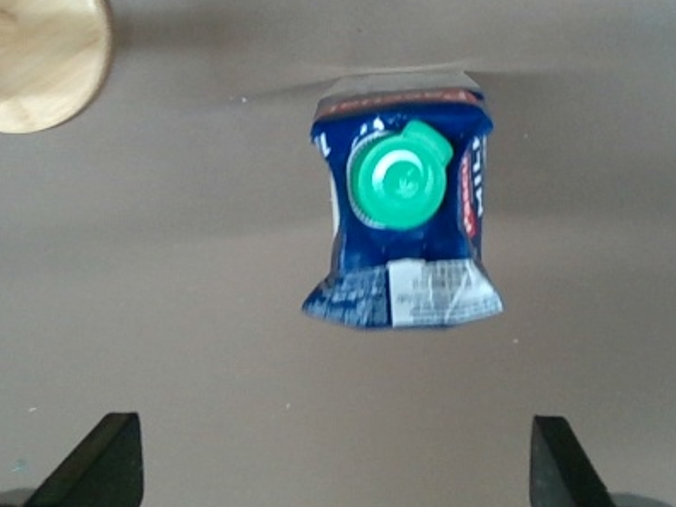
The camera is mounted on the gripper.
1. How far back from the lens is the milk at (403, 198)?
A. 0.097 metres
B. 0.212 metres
B
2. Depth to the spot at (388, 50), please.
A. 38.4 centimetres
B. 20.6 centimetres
A
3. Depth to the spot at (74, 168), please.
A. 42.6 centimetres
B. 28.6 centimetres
A
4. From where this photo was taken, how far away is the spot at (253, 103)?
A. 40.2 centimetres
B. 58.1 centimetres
A
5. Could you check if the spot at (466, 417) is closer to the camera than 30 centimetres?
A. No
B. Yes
A
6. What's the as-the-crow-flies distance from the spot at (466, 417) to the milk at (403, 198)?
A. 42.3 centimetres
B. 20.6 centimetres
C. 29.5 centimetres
C
